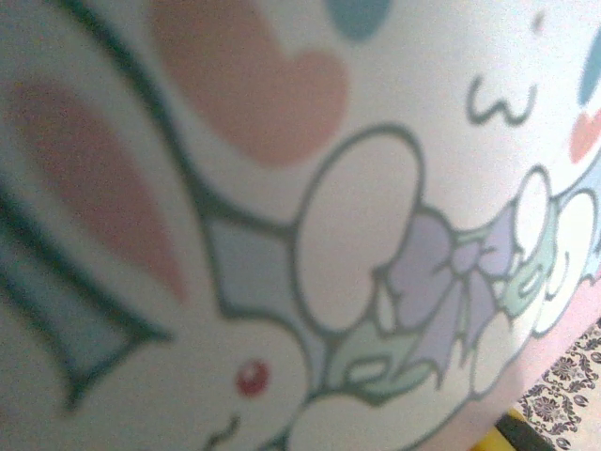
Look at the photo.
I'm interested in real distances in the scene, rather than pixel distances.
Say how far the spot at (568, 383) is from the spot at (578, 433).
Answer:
58 mm
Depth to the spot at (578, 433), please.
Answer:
463 mm
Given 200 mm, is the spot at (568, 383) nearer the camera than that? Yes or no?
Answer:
no
